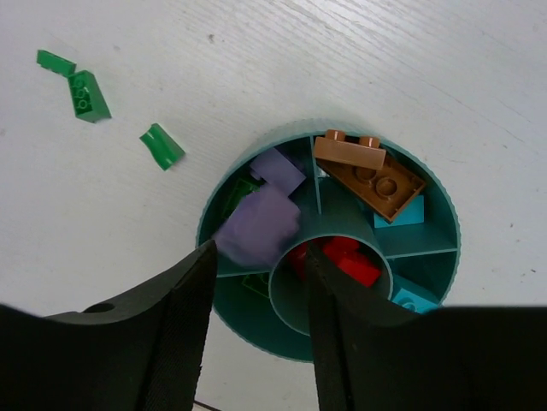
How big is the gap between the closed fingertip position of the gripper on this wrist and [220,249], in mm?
33

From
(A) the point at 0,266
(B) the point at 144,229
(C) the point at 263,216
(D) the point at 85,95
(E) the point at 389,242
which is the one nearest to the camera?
(C) the point at 263,216

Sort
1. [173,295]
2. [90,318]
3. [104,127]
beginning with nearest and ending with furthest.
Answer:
[90,318], [173,295], [104,127]

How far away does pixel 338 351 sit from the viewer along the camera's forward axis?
2.84 inches

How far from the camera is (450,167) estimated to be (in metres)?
0.26

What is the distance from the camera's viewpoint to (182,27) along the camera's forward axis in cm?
23.4

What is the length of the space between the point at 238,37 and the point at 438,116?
0.16 metres

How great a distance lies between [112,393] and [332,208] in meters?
0.14

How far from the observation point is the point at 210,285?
5.40 inches

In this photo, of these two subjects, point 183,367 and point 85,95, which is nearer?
point 183,367

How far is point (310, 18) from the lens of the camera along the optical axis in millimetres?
229

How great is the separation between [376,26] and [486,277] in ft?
0.76

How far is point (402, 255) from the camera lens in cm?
18.6

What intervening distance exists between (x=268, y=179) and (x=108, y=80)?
150mm

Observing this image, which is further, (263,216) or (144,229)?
(144,229)

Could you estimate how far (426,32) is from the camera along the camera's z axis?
0.748ft

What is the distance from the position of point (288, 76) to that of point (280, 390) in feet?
1.03

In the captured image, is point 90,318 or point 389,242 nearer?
point 90,318

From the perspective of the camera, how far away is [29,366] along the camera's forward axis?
0.04 m

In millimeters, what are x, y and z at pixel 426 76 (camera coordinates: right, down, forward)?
(110, -96, 238)

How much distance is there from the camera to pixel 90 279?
318mm

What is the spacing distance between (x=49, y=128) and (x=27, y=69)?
44mm

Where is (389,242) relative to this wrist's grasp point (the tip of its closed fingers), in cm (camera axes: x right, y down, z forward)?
(7.5, 0.3, 5.0)

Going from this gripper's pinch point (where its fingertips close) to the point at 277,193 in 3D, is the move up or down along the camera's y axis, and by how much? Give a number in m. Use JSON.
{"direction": "up", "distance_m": 0.025}

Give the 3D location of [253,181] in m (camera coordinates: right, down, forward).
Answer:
(-0.013, -0.019, 0.218)

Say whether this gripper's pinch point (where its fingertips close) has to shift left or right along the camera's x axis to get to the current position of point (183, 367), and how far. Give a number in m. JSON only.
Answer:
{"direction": "left", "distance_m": 0.020}

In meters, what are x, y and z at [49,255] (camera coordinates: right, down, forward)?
(-0.210, 0.042, 0.310)
